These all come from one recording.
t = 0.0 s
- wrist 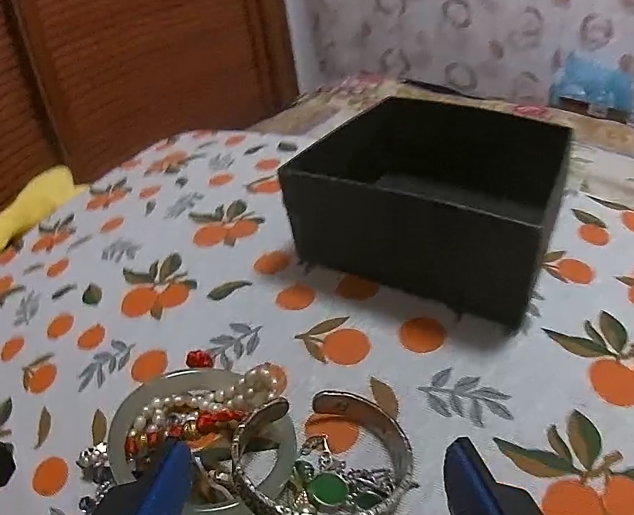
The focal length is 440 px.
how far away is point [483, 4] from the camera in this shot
About 64.7 inches from the camera.

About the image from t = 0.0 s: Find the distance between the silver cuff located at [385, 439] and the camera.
It's roughly 6.0 inches from the lens.

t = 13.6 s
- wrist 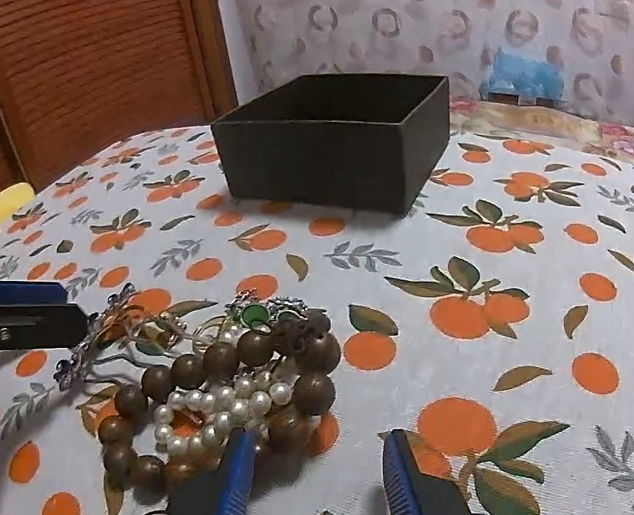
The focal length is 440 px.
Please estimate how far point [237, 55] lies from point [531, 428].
Around 98.2 inches, point to point.

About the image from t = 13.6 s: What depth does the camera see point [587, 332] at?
I'd estimate 6.4 inches.

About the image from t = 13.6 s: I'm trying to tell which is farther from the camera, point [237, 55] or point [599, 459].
Point [237, 55] is the more distant one.

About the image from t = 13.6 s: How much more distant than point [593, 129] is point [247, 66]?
About 46.6 inches further away.

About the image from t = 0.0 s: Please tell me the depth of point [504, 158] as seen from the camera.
It's about 10.3 inches away.

